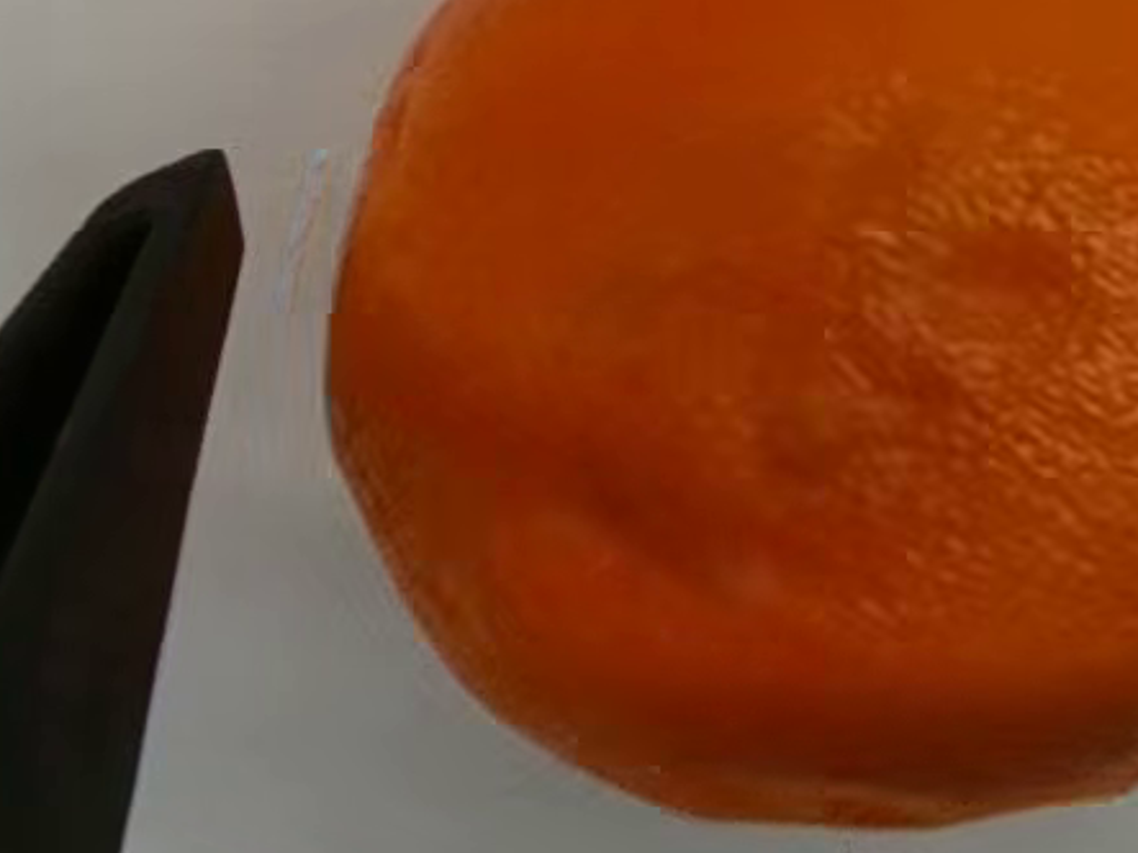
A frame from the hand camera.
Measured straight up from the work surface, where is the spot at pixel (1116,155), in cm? about 7.0 cm
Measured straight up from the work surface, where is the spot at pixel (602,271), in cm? about 7.1 cm
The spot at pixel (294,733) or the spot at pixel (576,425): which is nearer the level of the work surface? the spot at pixel (294,733)
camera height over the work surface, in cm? about 16.2 cm
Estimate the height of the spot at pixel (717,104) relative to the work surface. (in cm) about 7.0 cm
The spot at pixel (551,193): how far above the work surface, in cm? about 7.1 cm
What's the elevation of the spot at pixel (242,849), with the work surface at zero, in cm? about 0.0 cm
